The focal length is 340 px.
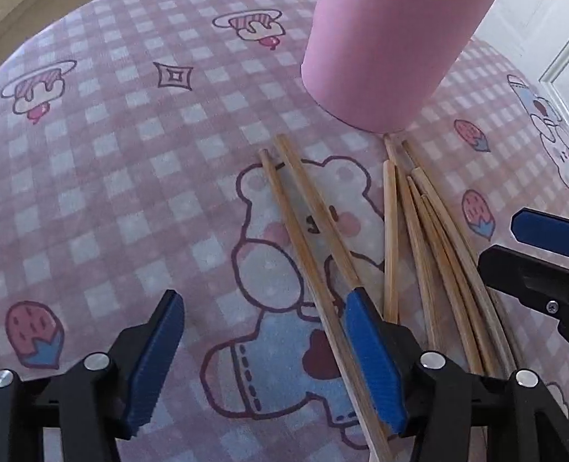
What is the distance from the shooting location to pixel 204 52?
186 millimetres

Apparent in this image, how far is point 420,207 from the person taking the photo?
6.42 inches

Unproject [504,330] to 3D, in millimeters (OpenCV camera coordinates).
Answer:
(115, 53, 146)

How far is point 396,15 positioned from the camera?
0.387 feet

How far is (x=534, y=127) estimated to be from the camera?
23.8 cm

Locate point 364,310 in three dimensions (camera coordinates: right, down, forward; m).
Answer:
(0.025, 0.025, 0.105)

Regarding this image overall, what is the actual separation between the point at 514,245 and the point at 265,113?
166 millimetres

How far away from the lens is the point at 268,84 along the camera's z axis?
0.600 ft

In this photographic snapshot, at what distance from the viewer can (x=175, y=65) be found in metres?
0.18

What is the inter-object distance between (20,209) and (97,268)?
0.170 feet

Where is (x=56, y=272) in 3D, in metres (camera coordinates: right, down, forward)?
(-0.092, 0.018, 0.117)

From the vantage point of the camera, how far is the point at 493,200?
0.604ft

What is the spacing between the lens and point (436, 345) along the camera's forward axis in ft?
0.44

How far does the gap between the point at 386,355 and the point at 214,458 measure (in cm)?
7.4

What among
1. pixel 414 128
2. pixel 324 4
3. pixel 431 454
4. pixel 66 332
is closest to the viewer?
pixel 431 454

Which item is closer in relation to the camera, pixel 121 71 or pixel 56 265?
pixel 56 265

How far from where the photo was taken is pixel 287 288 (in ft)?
0.45

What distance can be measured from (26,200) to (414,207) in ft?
0.61

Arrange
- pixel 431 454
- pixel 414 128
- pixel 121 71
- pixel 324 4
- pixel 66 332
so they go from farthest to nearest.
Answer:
1. pixel 414 128
2. pixel 121 71
3. pixel 324 4
4. pixel 66 332
5. pixel 431 454

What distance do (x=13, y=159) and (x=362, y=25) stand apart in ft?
0.60

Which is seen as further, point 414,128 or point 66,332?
point 414,128

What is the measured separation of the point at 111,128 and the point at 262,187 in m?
0.08

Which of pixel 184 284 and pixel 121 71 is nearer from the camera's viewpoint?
pixel 184 284
